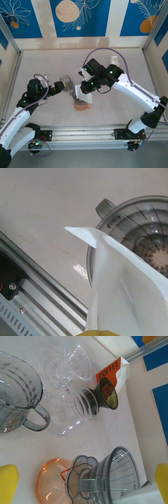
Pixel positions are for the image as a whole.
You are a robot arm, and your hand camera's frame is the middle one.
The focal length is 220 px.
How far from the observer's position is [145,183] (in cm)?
32.9

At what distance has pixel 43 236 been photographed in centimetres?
41.8

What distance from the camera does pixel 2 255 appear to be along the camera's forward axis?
0.453 metres

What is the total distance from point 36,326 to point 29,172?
29.5 cm

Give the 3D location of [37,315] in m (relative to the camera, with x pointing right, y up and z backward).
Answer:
(-0.090, -0.123, -0.430)

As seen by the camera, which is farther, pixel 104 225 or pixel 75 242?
pixel 75 242

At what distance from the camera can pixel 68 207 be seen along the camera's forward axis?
15.37 inches

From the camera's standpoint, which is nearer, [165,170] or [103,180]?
[165,170]

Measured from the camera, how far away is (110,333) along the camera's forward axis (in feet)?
0.273

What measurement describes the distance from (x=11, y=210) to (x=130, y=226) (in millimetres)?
321

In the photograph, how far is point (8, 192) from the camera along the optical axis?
1.485 feet

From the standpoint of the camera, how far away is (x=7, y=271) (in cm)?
44.8

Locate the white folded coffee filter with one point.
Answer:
[143, 301]

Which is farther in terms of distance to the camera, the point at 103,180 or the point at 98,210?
the point at 103,180

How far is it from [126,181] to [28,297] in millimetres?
280

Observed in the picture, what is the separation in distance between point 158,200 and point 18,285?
0.344 metres

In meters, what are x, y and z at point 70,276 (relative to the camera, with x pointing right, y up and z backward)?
(-0.024, -0.043, -0.393)

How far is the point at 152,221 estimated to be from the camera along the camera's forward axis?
0.187 metres
